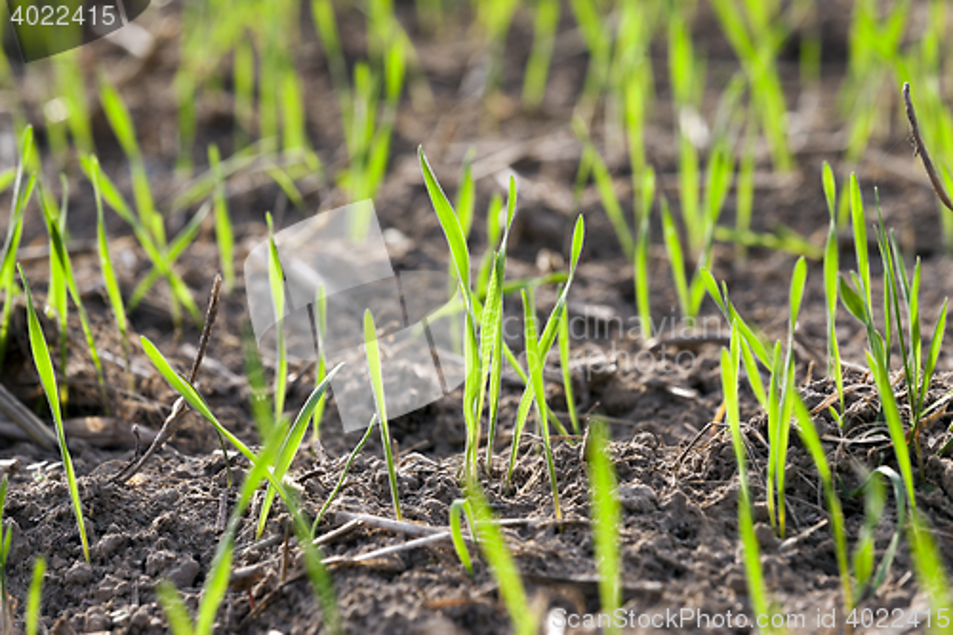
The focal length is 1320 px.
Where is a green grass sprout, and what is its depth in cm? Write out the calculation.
Position in the image: (52, 399)
Edge pixels: (18, 266), (86, 559)
Size in the image = sqrt((86 - 18)**2 + (559 - 266)**2) = 301 px
Actual size ~ 9.2 cm
Depth = focal length * actual size / size in the image = 1320 * 9.2 / 301 = 40.3 cm
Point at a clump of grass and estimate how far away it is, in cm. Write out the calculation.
Position in the image: (488, 313)
Edge pixels: (420, 153), (473, 477)
Size in the image = sqrt((473 - 420)**2 + (477 - 153)**2) = 328 px
Actual size ~ 10.2 cm
Depth = focal length * actual size / size in the image = 1320 * 10.2 / 328 = 41.0 cm
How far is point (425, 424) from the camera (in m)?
0.519
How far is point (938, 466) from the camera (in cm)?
40.9
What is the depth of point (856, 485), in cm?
41.2
